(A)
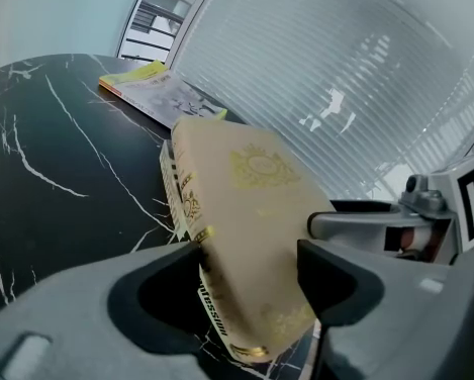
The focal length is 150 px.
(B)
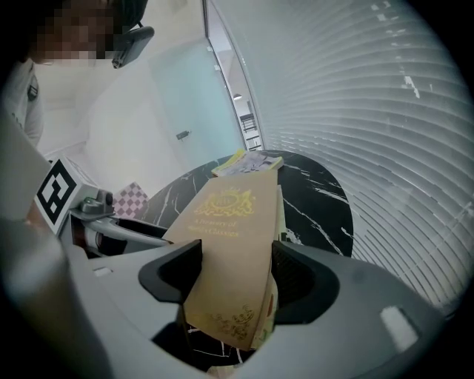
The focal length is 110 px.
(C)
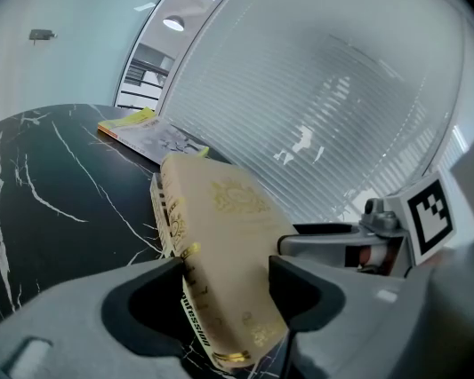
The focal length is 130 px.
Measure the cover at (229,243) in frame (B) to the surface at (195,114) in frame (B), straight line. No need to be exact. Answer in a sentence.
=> Between the cover at (229,243) in frame (B) and the surface at (195,114) in frame (B), the distance is 67 inches.
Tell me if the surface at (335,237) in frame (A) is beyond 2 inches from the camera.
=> yep
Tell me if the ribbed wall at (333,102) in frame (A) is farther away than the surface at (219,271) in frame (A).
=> yep
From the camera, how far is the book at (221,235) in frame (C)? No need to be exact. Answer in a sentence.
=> The range from the camera to the book at (221,235) in frame (C) is 4 inches.
